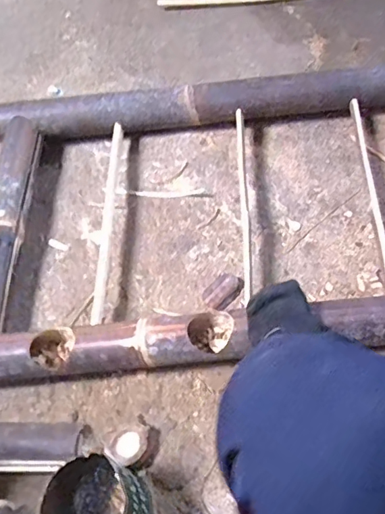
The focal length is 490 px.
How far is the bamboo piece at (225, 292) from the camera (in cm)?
80.5
